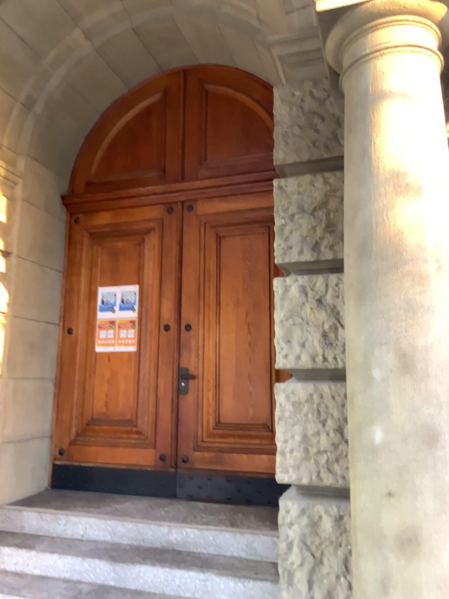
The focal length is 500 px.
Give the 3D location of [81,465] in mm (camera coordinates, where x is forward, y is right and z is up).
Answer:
(4316, -1231, -1499)

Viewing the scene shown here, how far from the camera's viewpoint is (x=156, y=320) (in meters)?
4.41

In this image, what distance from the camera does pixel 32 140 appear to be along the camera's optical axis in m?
4.42

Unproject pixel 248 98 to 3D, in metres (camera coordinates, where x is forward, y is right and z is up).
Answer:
(4.52, 0.22, 1.77)

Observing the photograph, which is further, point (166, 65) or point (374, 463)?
point (166, 65)

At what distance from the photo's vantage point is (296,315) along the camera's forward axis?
2.37m

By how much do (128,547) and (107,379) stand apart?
154 centimetres

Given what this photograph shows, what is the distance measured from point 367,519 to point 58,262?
12.8 ft

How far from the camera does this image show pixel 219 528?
10.9ft

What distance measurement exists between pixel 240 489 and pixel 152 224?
7.94ft

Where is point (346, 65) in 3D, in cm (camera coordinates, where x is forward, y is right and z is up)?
(191, 47, 87)

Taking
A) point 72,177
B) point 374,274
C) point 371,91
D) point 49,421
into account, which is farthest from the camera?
point 72,177

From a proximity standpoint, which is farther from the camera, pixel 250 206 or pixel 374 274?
pixel 250 206

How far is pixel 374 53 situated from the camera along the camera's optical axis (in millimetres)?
1797

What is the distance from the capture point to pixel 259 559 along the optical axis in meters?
3.03

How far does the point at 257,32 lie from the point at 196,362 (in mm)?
2574

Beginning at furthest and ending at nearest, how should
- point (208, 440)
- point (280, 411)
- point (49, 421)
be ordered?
point (49, 421) → point (208, 440) → point (280, 411)

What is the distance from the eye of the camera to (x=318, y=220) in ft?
7.90

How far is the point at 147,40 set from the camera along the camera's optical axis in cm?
427

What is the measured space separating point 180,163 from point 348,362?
3364 millimetres

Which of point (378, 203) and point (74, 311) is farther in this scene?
point (74, 311)

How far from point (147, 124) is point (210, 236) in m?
1.40

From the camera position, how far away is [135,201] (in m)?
4.63
